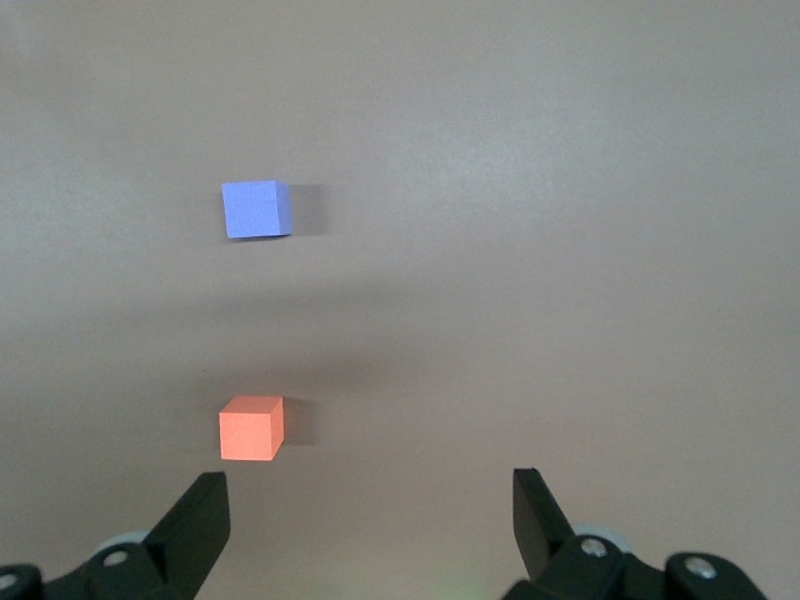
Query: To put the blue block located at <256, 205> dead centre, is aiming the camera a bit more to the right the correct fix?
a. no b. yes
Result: a.
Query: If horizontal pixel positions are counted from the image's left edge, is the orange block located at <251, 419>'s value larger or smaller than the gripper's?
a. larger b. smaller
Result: b.
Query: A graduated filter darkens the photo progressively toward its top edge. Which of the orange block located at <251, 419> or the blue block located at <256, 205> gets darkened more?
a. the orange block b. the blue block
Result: b.
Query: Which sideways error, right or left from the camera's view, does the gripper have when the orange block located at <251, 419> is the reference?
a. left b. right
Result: b.
